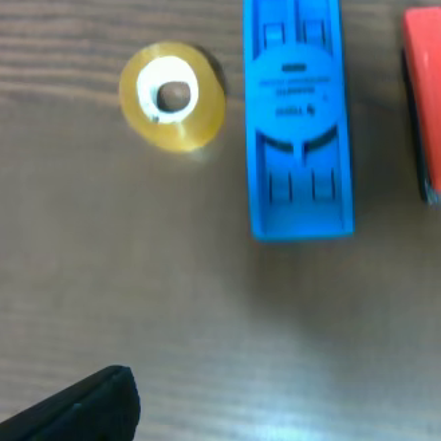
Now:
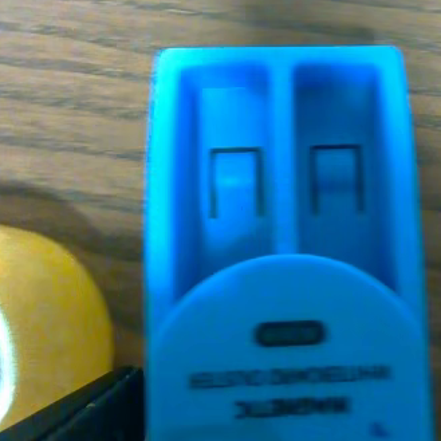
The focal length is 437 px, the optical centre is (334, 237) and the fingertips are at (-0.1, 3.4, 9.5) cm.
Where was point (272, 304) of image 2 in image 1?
[287, 58]
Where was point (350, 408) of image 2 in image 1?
[314, 90]
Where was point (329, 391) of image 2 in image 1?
[307, 85]
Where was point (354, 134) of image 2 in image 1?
[320, 16]
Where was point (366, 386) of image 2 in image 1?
[320, 83]
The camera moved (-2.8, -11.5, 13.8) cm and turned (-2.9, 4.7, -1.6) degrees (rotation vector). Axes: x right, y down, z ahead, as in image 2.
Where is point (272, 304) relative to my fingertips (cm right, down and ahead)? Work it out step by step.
In image 1: (287, 58)
Lens distortion: small
With the camera's turn undone = (287, 58) rotated by (2.9, -4.7, 1.6) degrees = (254, 27)
Parallax in y = 27 - 304 = -277 px
Pixels from centre = 27 - 237 = -210 px
Depth = (focal length * move down - pixels from centre * move ahead) / parallax = (437 * (-11.5) - (-210) * 13.8) / (-277) = (-5025.5 - (-2898)) / (-277) = -2127.5 / (-277) = 7.7 cm
Right of the camera = (x - centre x) * depth / focal length = (272 - 334) * 7.7 / 437 = -1.1 cm
Down from the camera = (y - centre y) * depth / focal length = (304 - 237) * 7.7 / 437 = 1.2 cm
From the fingertips = (right, down, depth) - fingertips = (-1.1, 1.2, 7.7) - (-0.1, 3.4, 9.5) = (-1.0, -2.2, -1.8) cm
Is that point where the fingertips would close? no
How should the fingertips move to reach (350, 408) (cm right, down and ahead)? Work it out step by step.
In image 1: (314, 90)
Lens distortion: small
With the camera's turn undone = (314, 90) rotated by (2.9, -4.7, 1.6) degrees = (282, 63)
Parallax in y = 63 - 408 = -345 px
Pixels from centre = 63 - 237 = -174 px
Depth = (focal length * move down - pixels from centre * move ahead) / parallax = (437 * (-11.5) - (-174) * 13.8) / (-345) = (-5025.5 - (-2401.2)) / (-345) = -2624.3 / (-345) = 7.6 cm
Right of the camera = (x - centre x) * depth / focal length = (350 - 334) * 7.6 / 437 = 0.3 cm
Down from the camera = (y - centre y) * depth / focal length = (408 - 237) * 7.6 / 437 = 3.0 cm
From the fingertips = (right, down, depth) - fingertips = (0.3, 3.0, 7.6) - (-0.1, 3.4, 9.5) = (0.4, -0.4, -1.9) cm
Is that point where the fingertips would close? maybe
